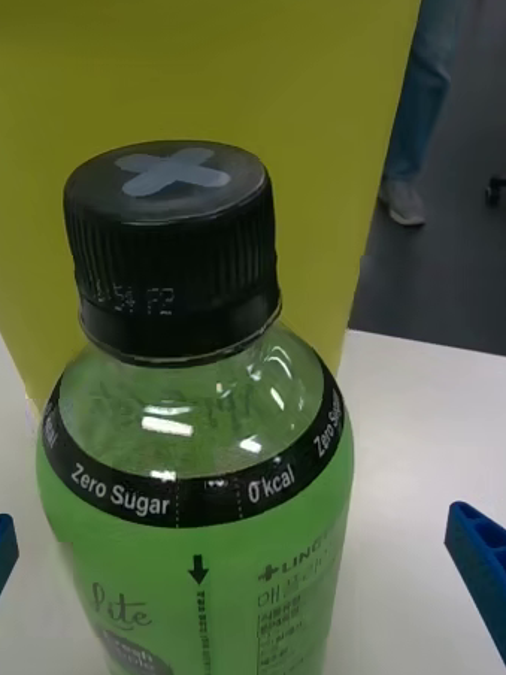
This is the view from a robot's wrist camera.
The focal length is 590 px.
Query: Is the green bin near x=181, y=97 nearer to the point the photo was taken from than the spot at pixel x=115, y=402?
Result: No
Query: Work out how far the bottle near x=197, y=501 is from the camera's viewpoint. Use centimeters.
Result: Estimated at 8.9 cm.
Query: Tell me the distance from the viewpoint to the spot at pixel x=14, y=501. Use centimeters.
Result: Approximately 28.6 cm.
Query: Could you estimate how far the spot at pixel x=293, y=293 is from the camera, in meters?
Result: I'd estimate 0.214 m.
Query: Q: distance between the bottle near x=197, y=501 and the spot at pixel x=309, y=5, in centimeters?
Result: Roughly 12.1 cm in a straight line.
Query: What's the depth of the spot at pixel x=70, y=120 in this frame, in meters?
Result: The camera is 0.154 m from the spot at pixel x=70, y=120.
